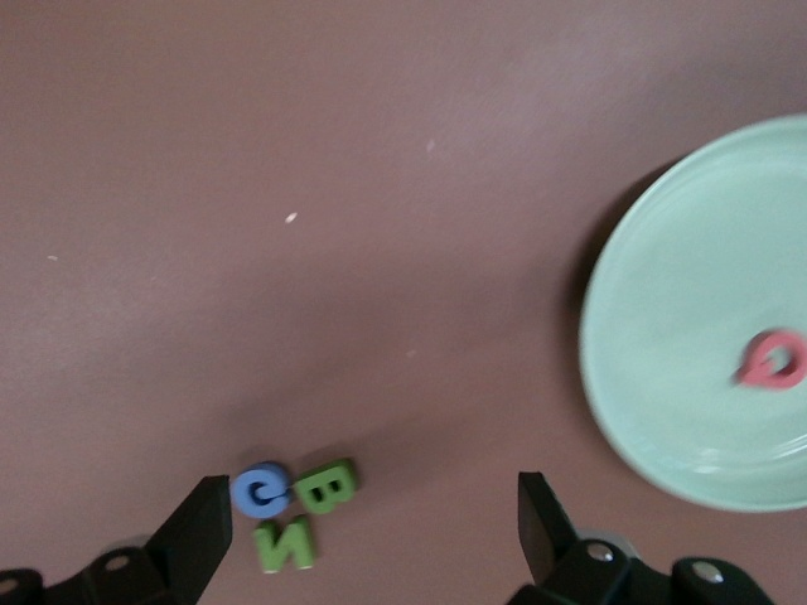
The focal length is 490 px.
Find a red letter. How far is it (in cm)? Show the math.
Position in the image: (771, 359)
Opposite edges: (770, 330), (770, 388)
Span in pixels = 388 − 330 = 58 px
Real span ≈ 3.2 cm
Distance = focal length × real span ÷ span in pixels = 490 × 3.2 ÷ 58 = 27.0 cm
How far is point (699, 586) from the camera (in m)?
0.09
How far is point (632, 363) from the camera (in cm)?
26.3
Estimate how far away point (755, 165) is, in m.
0.24
